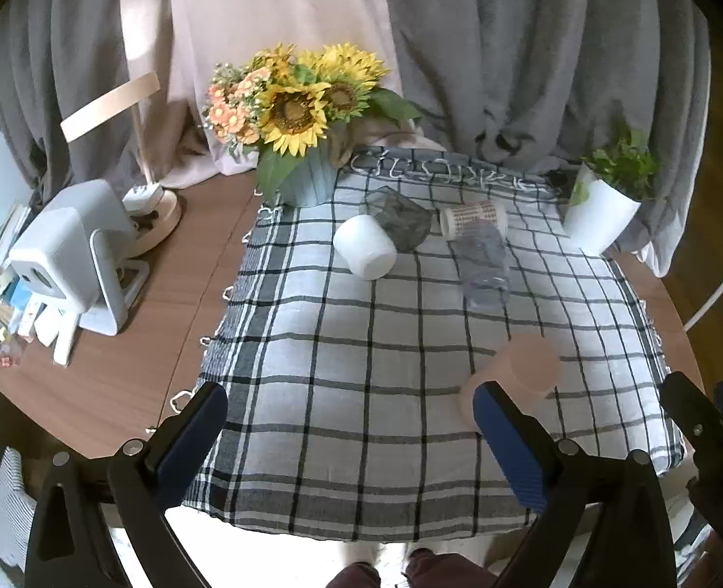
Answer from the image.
(1) Point column 339, row 202 and point column 498, row 322: which of them is farther from the lens?
[1] point column 339, row 202 [2] point column 498, row 322
Solution: 1
(2) Which is the more faraway one, point column 279, row 226 or point column 220, row 281?
[1] point column 279, row 226 [2] point column 220, row 281
Solution: 1
(3) Point column 222, row 230 is how far from the camera?
[1] 28.9 centimetres [2] 47.1 centimetres [3] 76.7 centimetres [4] 124.9 centimetres
Solution: 2
(4) How far are point column 351, row 100 and point column 326, row 549 from each other?
[1] 49.3 centimetres [2] 84.8 centimetres
Solution: 1
(5) what's the real distance point column 339, row 202 to point column 498, row 322
[1] 33.0 centimetres [2] 68.0 centimetres
Solution: 1
(6) please estimate depth for point column 326, row 549
[1] 21.0 centimetres [2] 5.1 centimetres [3] 42.7 centimetres [4] 10.3 centimetres
Solution: 1
(7) Distance of point column 351, row 100 from the lens?
[1] 14.4 centimetres [2] 31.7 centimetres [3] 6.6 centimetres [4] 3.0 centimetres
Solution: 2
